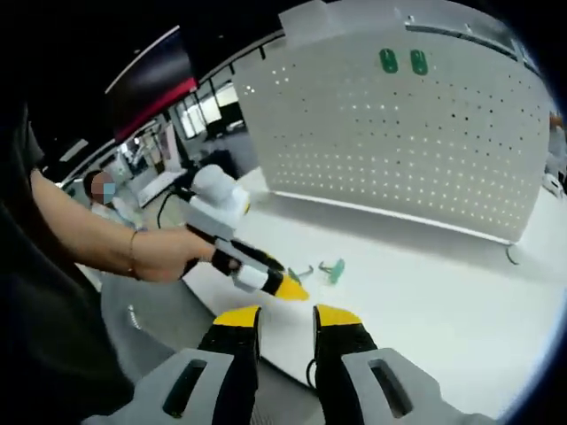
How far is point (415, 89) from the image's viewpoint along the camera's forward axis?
19.0 cm

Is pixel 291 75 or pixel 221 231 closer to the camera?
pixel 221 231

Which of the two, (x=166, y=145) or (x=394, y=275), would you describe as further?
(x=166, y=145)

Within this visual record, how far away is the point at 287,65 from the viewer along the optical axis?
0.281 meters

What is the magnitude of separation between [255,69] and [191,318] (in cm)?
54.5

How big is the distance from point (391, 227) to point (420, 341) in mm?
235

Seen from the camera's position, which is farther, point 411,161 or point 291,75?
point 291,75

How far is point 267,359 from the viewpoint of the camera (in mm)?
210

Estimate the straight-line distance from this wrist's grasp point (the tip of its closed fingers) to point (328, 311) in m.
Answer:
0.037

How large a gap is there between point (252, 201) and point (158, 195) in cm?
46.0

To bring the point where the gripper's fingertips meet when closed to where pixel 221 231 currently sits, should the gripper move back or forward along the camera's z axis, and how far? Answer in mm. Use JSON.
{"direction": "forward", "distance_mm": 73}

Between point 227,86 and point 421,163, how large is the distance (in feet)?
16.719

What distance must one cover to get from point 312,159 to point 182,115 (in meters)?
6.035

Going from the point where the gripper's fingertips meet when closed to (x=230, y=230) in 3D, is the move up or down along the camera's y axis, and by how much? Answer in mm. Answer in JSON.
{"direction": "up", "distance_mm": 43}

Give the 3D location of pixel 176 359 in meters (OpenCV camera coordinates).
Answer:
(-0.039, 0.050, 0.044)

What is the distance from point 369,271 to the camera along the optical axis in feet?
0.933

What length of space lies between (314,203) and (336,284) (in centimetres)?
24.7

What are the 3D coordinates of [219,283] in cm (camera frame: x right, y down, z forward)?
(-13.5, 12.9, 34.4)

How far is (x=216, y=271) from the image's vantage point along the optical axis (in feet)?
1.223

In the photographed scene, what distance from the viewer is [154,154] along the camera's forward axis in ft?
11.466

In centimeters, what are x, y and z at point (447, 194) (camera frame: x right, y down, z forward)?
(30.5, -4.7, 25.6)

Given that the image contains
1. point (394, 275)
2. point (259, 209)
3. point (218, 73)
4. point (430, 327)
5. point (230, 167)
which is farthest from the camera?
point (218, 73)

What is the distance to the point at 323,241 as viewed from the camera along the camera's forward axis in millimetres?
369

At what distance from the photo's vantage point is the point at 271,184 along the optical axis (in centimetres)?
55.4

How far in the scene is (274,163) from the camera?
49.0cm

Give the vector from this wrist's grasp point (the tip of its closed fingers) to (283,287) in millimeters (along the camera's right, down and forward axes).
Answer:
(-15, 30, 98)

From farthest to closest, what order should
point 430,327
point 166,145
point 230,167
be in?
point 230,167
point 166,145
point 430,327
